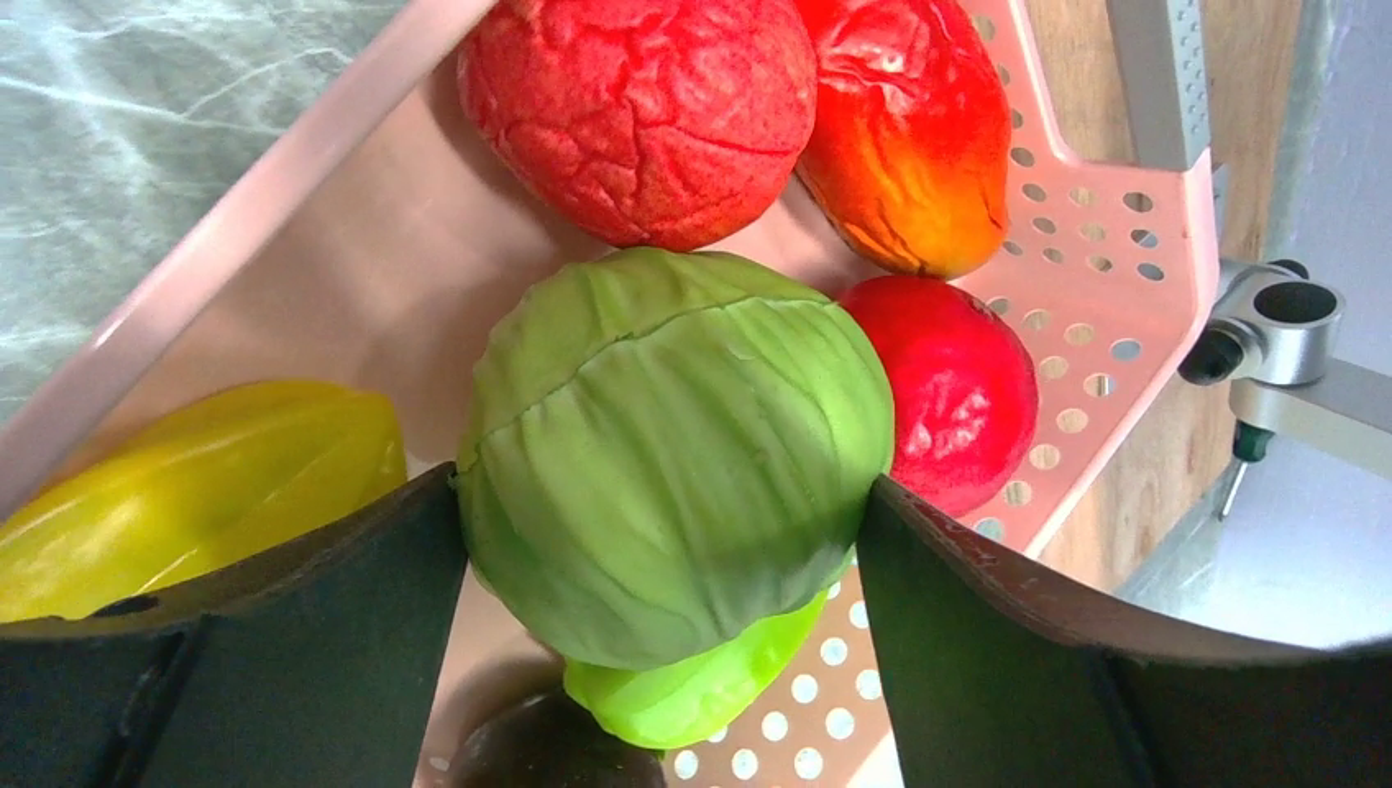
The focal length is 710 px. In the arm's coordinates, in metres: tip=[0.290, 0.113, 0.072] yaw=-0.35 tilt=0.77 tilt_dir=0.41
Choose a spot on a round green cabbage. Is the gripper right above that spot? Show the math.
Round green cabbage: pixel (678, 444)
Where the gripper would land: (665, 481)
Error right in the picture ≈ -0.015 m
Error up in the picture ≈ 0.023 m
Picture right, in the arm's axes = (cos(yaw), sin(yaw)) = (cos(-0.35), sin(-0.35)) = (0.939, -0.343)
Picture up, in the arm's axes = (-sin(yaw), cos(yaw)) = (0.343, 0.939)
Move = error right × picture right + error up × picture up = -0.015 × (0.939, -0.343) + 0.023 × (0.343, 0.939) = (-0.006, 0.027) m
Goal = tip + move = (0.290, 0.113) + (-0.006, 0.027) = (0.284, 0.140) m
Length of the move = √((-0.006)² + 0.027²) = 0.028 m
Lined up (within 0.02 m)? 0.028 ≥ 0.02, so no
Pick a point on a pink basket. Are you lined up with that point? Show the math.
Pink basket: pixel (355, 296)
Where the gripper would land: (665, 481)
Error right in the picture ≈ -0.044 m
Error up in the picture ≈ 0.034 m
Picture right, in the arm's axes = (cos(yaw), sin(yaw)) = (cos(-0.35), sin(-0.35)) = (0.939, -0.343)
Picture up, in the arm's axes = (-sin(yaw), cos(yaw)) = (0.343, 0.939)
Move = error right × picture right + error up × picture up = -0.044 × (0.939, -0.343) + 0.034 × (0.343, 0.939) = (-0.030, 0.047) m
Goal = tip + move = (0.290, 0.113) + (-0.030, 0.047) = (0.260, 0.160) m
Length of the move = √((-0.030)² + 0.047²) = 0.056 m
Lined up (within 0.02 m)? 0.056 ≥ 0.02, so no
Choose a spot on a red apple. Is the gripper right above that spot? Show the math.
Red apple: pixel (954, 357)
Where the gripper would land: (665, 481)
Error right in the picture ≈ 0.086 m
Error up in the picture ≈ 0.013 m
Picture right, in the arm's axes = (cos(yaw), sin(yaw)) = (cos(-0.35), sin(-0.35)) = (0.939, -0.343)
Picture up, in the arm's axes = (-sin(yaw), cos(yaw)) = (0.343, 0.939)
Move = error right × picture right + error up × picture up = 0.086 × (0.939, -0.343) + 0.013 × (0.343, 0.939) = (0.085, -0.017) m
Goal = tip + move = (0.290, 0.113) + (0.085, -0.017) = (0.375, 0.096) m
Length of the move = √(0.085² + (-0.017)²) = 0.087 m
Lined up (within 0.02 m)? 0.087 ≥ 0.02, so no
